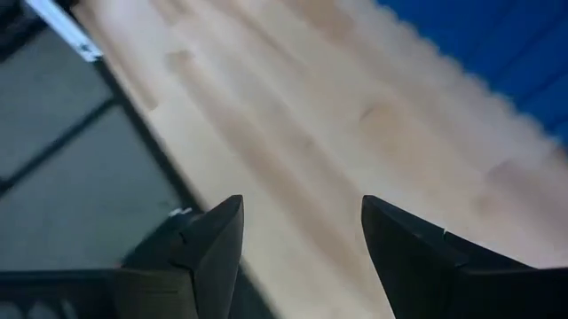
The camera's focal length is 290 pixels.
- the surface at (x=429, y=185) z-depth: 28.5 cm
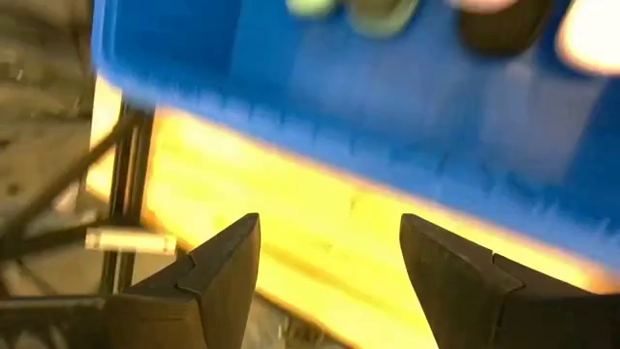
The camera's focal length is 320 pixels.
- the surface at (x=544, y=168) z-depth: 33.9 cm
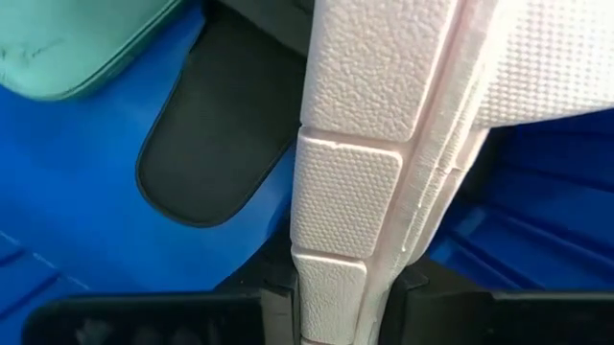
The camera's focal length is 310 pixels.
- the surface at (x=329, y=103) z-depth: 5.7 cm
